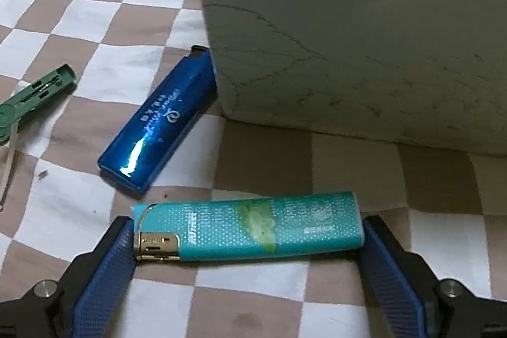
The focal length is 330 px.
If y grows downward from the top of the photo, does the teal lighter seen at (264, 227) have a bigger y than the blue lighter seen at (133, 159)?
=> Yes
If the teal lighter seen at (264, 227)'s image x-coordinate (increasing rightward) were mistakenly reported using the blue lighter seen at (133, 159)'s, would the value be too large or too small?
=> Too small
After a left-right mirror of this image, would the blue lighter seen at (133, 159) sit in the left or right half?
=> Right
